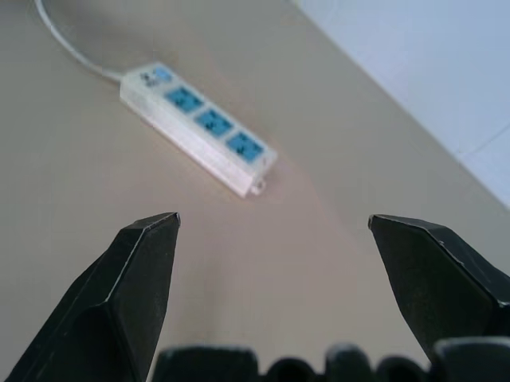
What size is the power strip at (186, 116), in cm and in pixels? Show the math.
Physical size ≈ 16.1 cm
Endpoints: (130, 72), (263, 177)
Size in the image = √((263 − 130)² + (177 − 72)²) = 169 px
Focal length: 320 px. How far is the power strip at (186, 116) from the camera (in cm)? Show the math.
Depth = focal length × physical size ÷ size in the image = 320 × 16.1 ÷ 169 = 30.5 cm
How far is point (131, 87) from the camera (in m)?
0.292
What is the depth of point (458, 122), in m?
0.494
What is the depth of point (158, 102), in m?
0.290
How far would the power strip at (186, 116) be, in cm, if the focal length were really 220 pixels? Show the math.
Depth = focal length × physical size ÷ size in the image = 220 × 16.1 ÷ 169 = 21.0 cm
